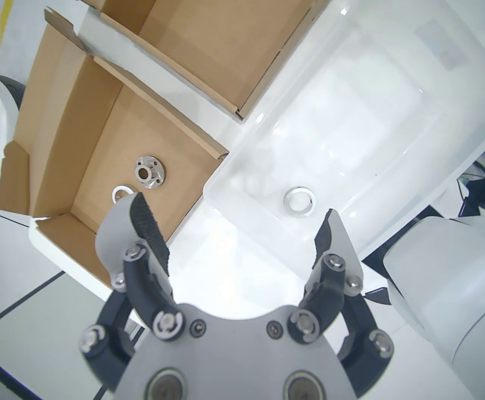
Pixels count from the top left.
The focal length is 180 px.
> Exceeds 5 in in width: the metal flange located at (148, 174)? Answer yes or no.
no
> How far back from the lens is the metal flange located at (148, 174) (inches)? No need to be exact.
12 in
